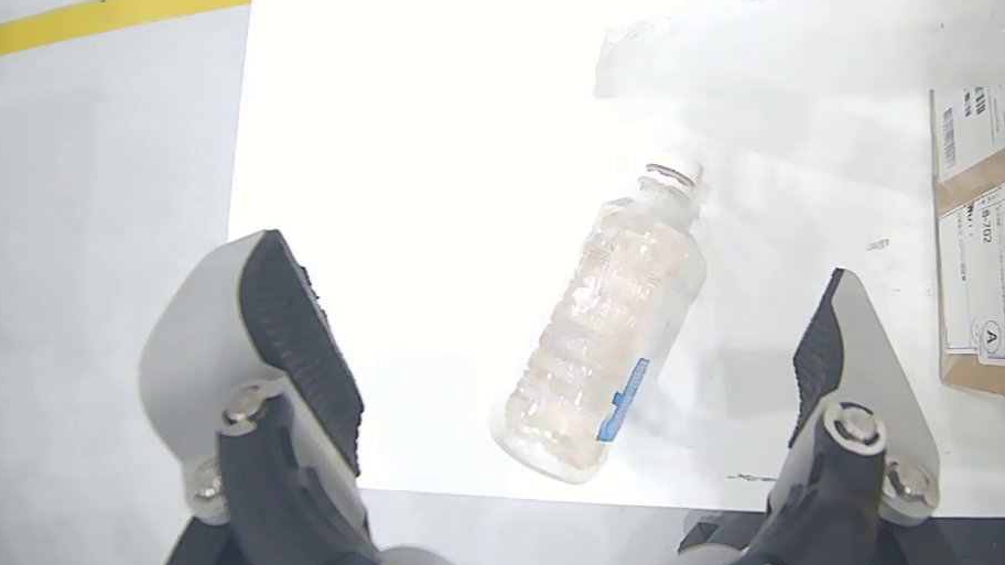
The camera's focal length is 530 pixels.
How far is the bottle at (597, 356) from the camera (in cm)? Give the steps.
True span ≈ 17.3 cm
Opposite edges: (540, 472), (694, 159)
Apparent span = sqrt((694 - 540)^2 + (472 - 159)^2) = 349 px
Distance = focal length * true span / apparent span = 530 * 17.3 / 349 = 26.3 cm
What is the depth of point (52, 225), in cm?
115.9
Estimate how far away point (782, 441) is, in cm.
29.4
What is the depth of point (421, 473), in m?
0.330
